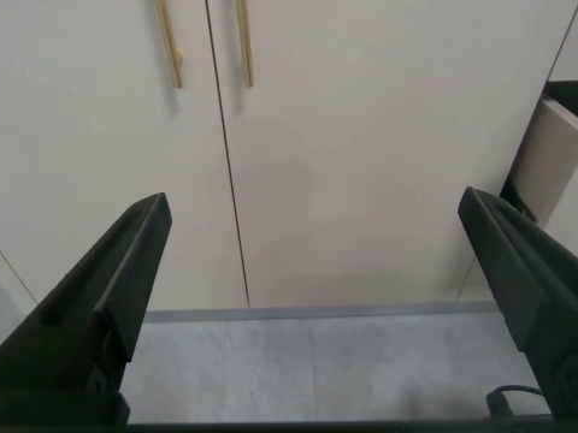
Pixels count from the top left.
**Tell which is farther away: the surface at [570, 123] or the surface at [512, 365].**
The surface at [512, 365].

**Tell which is farther away: the surface at [547, 33] or the surface at [177, 379].**
The surface at [177, 379].

**Tell which is farther away: the surface at [172, 336] or the surface at [63, 102].**
The surface at [172, 336].

**I need to know: is the surface at [108, 188] over 26 centimetres from the camera? (Y/N)**
Y.

